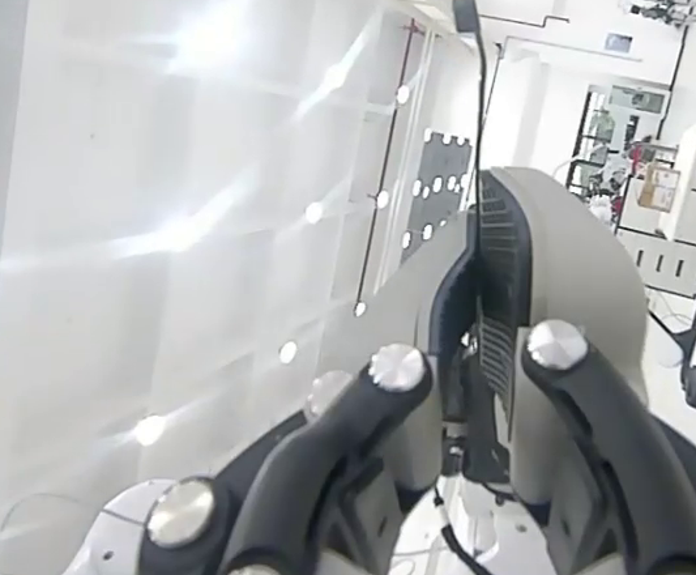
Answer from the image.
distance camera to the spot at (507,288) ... 11 centimetres.
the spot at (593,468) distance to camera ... 7 centimetres.
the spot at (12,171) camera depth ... 460 centimetres.
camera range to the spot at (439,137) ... 791 centimetres.
